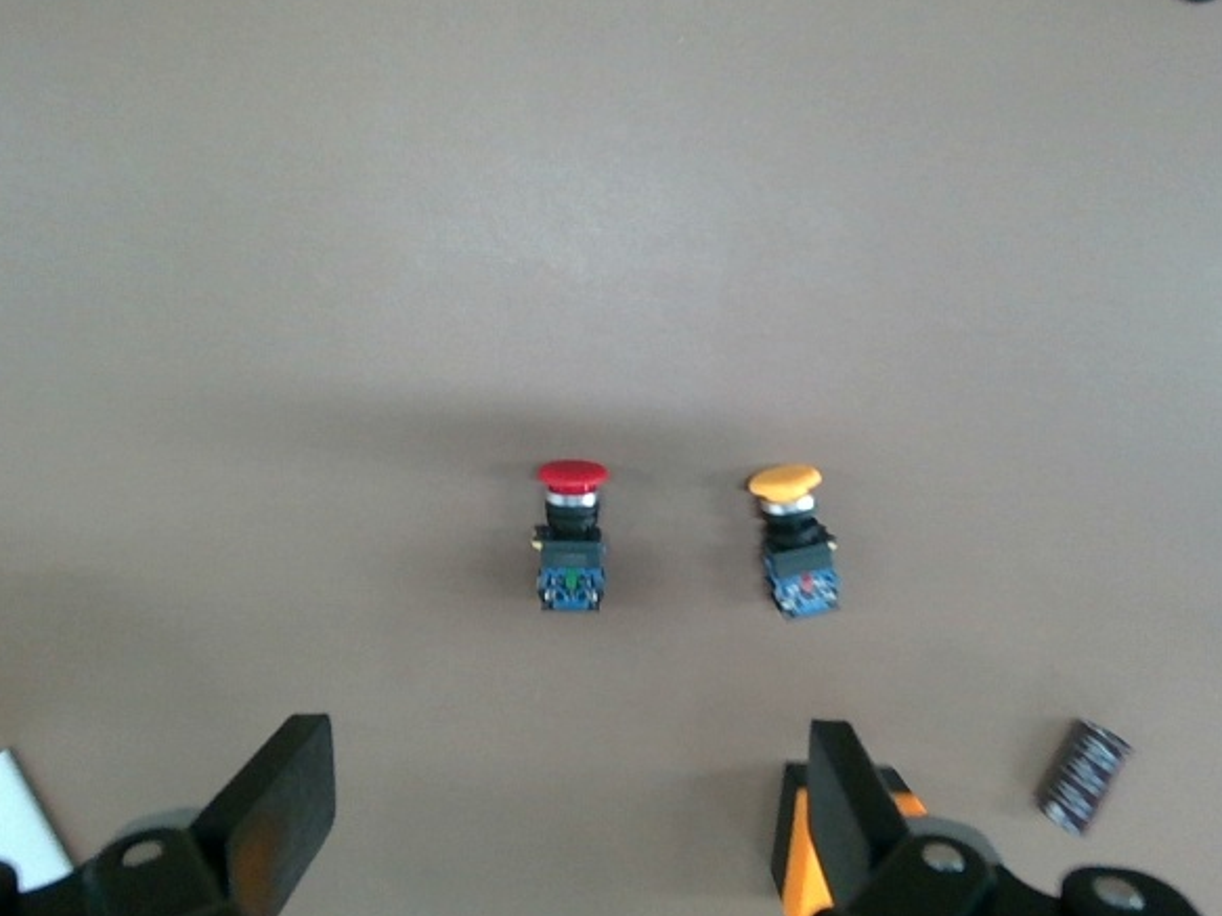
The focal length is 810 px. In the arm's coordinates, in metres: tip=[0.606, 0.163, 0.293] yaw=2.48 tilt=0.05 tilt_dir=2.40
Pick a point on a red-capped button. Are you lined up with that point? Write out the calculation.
Red-capped button: at (571, 535)
Where the gripper would land: (579, 496)
Gap right in the picture ≈ -0.004 m
Gap up in the picture ≈ -0.022 m
Picture right, in the arm's axes = (cos(yaw), sin(yaw)) = (cos(2.48), sin(2.48)) = (-0.789, 0.614)
Picture up, in the arm's axes = (-sin(yaw), cos(yaw)) = (-0.614, -0.789)
Move = gap right × picture right + gap up × picture up = -0.004 × (-0.789, 0.614) + (-0.022) × (-0.614, -0.789) = (0.017, 0.015) m
Target = tip + move = (0.606, 0.163) + (0.017, 0.015) = (0.623, 0.178) m
Length of the move = √(0.017² + 0.015²) = 0.023 m
Lined up (within 0.02 m)? 0.023 ≥ 0.02, so no
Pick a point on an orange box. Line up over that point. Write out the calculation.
Orange box: at (795, 875)
Where the gripper would land: (579, 496)
Gap right in the picture ≈ 0.119 m
Gap up in the picture ≈ -0.218 m
Picture right, in the arm's axes = (cos(yaw), sin(yaw)) = (cos(2.48), sin(2.48)) = (-0.789, 0.614)
Picture up, in the arm's axes = (-sin(yaw), cos(yaw)) = (-0.614, -0.789)
Move = gap right × picture right + gap up × picture up = 0.119 × (-0.789, 0.614) + (-0.218) × (-0.614, -0.789) = (0.040, 0.245) m
Target = tip + move = (0.606, 0.163) + (0.040, 0.245) = (0.646, 0.408) m
Length of the move = √(0.040² + 0.245²) = 0.248 m
Lined up already (within 0.02 m)? 0.248 ≥ 0.02, so no
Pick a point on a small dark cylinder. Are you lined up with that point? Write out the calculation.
Small dark cylinder: at (1084, 774)
Where the gripper would land: (579, 496)
Gap right in the picture ≈ 0.301 m
Gap up in the picture ≈ -0.178 m
Picture right, in the arm's axes = (cos(yaw), sin(yaw)) = (cos(2.48), sin(2.48)) = (-0.789, 0.614)
Picture up, in the arm's axes = (-sin(yaw), cos(yaw)) = (-0.614, -0.789)
Move = gap right × picture right + gap up × picture up = 0.301 × (-0.789, 0.614) + (-0.178) × (-0.614, -0.789) = (-0.128, 0.325) m
Target = tip + move = (0.606, 0.163) + (-0.128, 0.325) = (0.478, 0.488) m
Length of the move = √((-0.128)² + 0.325²) = 0.349 m
Lined up (within 0.02 m)? 0.349 ≥ 0.02, so no
